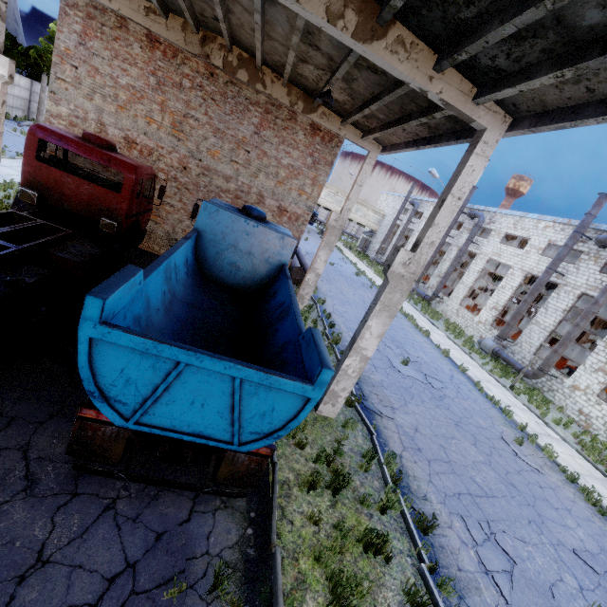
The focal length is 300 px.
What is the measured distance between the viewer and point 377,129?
10.5 metres

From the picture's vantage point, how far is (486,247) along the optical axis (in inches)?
1149

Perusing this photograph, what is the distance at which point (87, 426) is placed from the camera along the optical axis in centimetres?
413

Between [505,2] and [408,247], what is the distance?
40332mm

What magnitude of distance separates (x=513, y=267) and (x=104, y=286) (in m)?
30.0

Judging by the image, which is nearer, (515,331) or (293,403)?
(293,403)

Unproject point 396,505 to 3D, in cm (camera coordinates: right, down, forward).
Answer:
(196, 426, 638)

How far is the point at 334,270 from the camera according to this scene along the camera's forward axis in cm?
2816

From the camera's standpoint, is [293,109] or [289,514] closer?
[289,514]

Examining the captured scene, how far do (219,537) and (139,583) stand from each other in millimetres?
1137

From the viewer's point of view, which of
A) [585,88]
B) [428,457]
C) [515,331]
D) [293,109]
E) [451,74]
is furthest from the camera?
[515,331]

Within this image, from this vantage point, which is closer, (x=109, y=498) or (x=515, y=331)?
(x=109, y=498)

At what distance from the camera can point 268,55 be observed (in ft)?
32.4

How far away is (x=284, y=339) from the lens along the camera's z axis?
5.76 m

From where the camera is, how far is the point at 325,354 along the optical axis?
4.10 m

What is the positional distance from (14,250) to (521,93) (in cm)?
1002

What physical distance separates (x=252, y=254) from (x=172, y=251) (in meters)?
3.03

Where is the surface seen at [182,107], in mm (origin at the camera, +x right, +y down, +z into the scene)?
(-4622, -7487, 11602)

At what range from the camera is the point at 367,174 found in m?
12.7

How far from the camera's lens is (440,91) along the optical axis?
562cm

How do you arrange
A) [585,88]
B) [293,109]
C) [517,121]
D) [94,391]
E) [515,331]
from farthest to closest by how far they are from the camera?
[515,331]
[293,109]
[517,121]
[585,88]
[94,391]

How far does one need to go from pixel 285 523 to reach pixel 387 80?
382 inches

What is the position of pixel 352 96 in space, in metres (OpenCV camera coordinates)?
(1.51, -6.40, 9.37)
